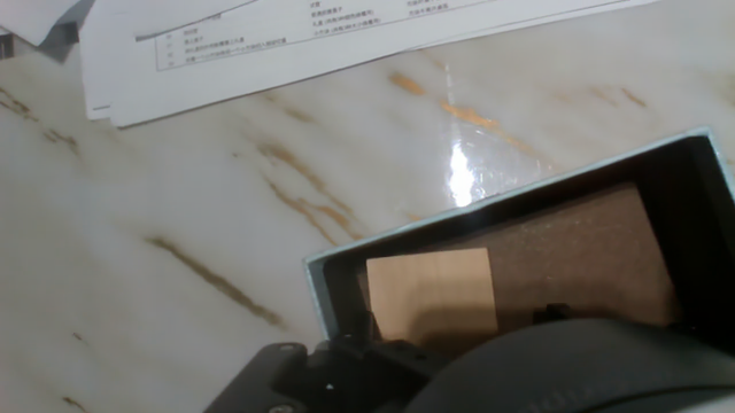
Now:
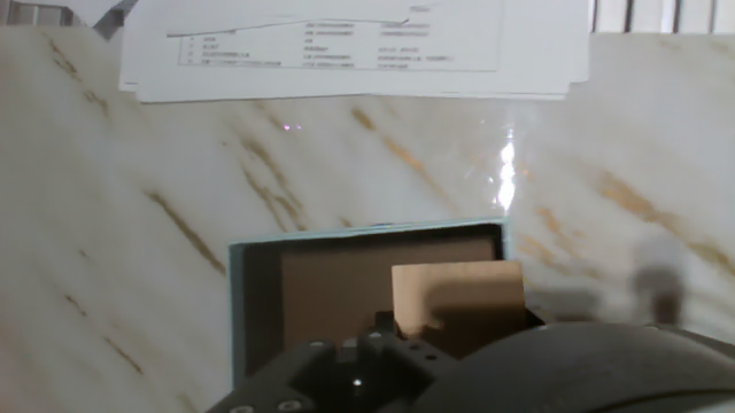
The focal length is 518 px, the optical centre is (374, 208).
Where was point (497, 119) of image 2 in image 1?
[579, 43]
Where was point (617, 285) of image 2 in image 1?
out of view
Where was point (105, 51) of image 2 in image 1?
[60, 75]
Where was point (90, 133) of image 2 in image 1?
[60, 182]
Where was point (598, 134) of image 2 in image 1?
[711, 33]
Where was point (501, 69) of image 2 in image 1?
out of view
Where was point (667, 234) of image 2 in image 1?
out of view
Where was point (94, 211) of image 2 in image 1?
[84, 278]
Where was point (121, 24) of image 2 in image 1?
[75, 40]
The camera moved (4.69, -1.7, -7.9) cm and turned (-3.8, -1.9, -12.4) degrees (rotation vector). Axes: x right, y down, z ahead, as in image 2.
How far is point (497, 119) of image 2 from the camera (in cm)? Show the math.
Same point in image 1: (579, 43)
Lens distortion: small
Corrected for the turn = (579, 43) rotated by (3.8, 1.9, 12.4) degrees = (639, 54)
Shift in x = 639 - 497 = 142 px
Pixels from centre = 639 - 374 = 265 px
Depth = (focal length * move right - pixels from centre * move ahead) / shift = (518 * 4.69 - 265 * (-7.9)) / 142 = (2429.42 - (-2093.5)) / 142 = 4522.92 / 142 = 31.9 cm
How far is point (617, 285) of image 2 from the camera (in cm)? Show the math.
Same point in image 1: out of view, so can't triangulate
Depth ≈ 30.8 cm
